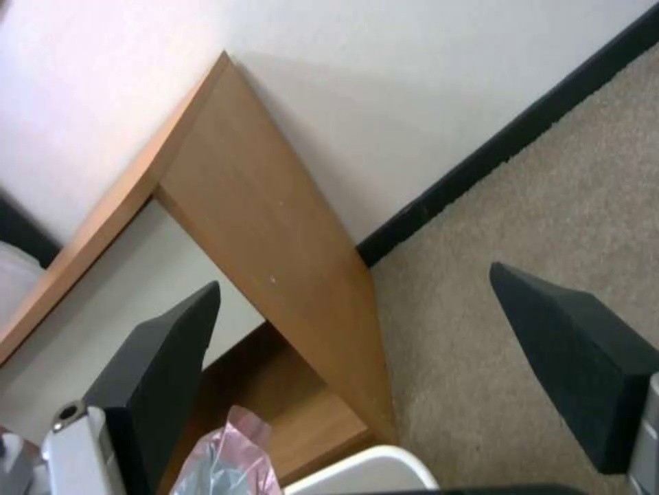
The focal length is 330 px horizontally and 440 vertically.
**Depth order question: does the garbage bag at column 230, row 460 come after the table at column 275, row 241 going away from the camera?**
no

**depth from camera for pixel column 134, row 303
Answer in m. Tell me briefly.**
Somewhere near 0.34 m.

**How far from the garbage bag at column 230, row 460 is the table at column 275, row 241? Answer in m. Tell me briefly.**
Estimated: 0.22 m.

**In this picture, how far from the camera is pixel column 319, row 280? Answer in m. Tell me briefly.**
0.50 m, roughly.

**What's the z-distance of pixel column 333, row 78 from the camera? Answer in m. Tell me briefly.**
It's about 0.57 m away.

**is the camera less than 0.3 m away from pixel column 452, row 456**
no

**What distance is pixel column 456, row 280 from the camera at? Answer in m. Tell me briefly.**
Roughly 0.60 m.

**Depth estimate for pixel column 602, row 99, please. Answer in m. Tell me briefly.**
The depth is 0.59 m.

